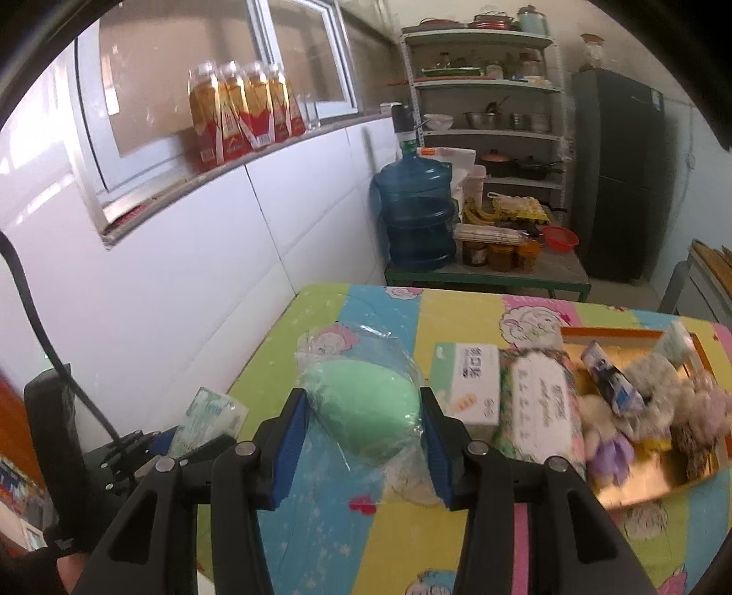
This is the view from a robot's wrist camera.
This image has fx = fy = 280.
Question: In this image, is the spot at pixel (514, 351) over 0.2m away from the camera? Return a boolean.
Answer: True

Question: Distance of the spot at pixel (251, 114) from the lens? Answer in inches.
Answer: Looks like 13.9in.

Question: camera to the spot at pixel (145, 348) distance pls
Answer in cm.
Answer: Approximately 26.3cm.

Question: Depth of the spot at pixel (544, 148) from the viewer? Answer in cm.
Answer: Estimated at 146.5cm.

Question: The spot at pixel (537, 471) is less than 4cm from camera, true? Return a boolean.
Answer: False

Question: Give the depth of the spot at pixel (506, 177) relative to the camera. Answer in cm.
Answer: That's 157.7cm.

